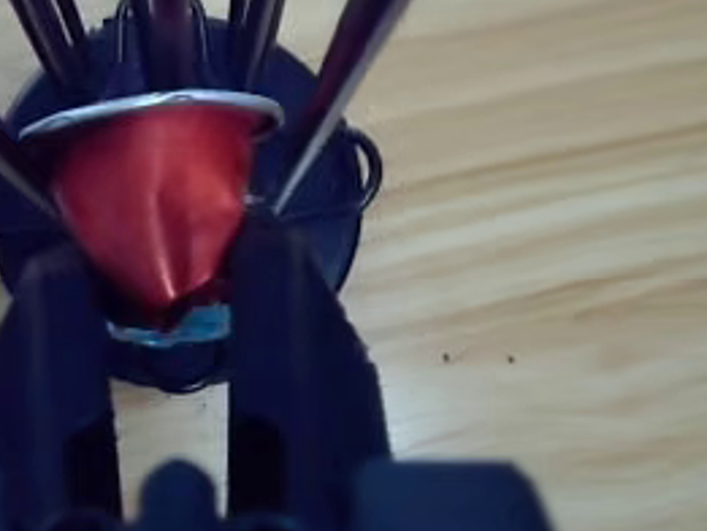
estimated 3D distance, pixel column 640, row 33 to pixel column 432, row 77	2.6 in
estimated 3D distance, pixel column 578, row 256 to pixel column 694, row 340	1.6 in
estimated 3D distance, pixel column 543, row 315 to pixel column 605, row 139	2.3 in
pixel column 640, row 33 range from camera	10.8 in
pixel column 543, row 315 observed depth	10.1 in
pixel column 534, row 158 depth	10.3 in
